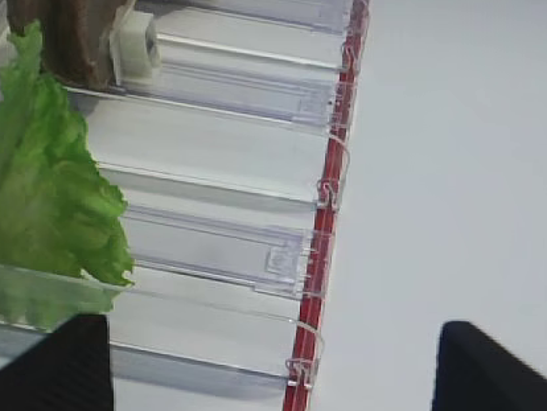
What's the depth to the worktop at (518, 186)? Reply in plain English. Seen from the camera, the worktop at (518, 186) lies at a depth of 37.9 cm.
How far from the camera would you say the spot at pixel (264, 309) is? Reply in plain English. The spot at pixel (264, 309) is at a depth of 32.3 cm.
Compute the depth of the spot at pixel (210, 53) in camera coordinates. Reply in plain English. Along the camera's viewing axis, the spot at pixel (210, 53) is 44.0 cm out.
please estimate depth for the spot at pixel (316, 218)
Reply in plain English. The spot at pixel (316, 218) is at a depth of 35.4 cm.
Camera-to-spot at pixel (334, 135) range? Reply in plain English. Looking through the camera, the spot at pixel (334, 135) is about 39.2 cm away.
